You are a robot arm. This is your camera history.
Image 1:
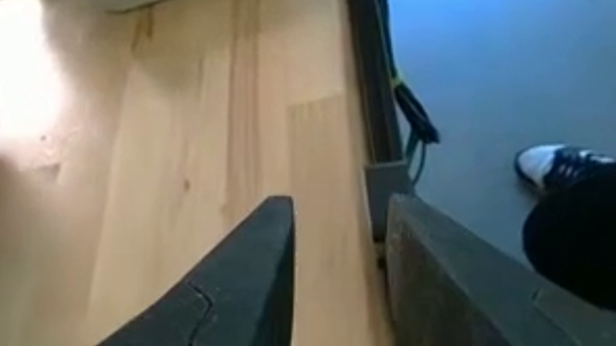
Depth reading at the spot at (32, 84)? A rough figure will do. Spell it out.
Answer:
Sixty centimetres.
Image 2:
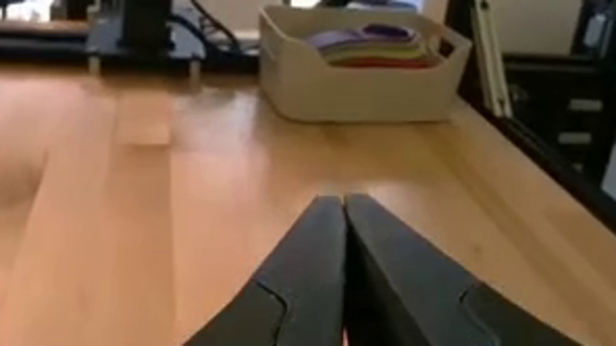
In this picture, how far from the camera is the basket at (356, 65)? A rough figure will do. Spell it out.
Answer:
Sixty-six centimetres.
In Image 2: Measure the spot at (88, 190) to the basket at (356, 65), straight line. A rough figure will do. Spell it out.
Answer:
Twenty-nine centimetres.
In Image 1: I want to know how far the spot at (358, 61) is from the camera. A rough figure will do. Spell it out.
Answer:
Fifty-one centimetres.
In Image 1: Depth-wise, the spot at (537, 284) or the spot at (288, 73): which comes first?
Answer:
The spot at (537, 284).
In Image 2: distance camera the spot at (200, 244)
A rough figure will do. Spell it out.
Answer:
Forty-four centimetres.
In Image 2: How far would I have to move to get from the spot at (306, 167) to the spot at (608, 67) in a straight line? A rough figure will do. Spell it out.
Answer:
Fifty centimetres.
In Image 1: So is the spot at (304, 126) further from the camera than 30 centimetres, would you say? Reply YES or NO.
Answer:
YES.
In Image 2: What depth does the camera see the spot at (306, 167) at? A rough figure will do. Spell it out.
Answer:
Fifty-six centimetres.
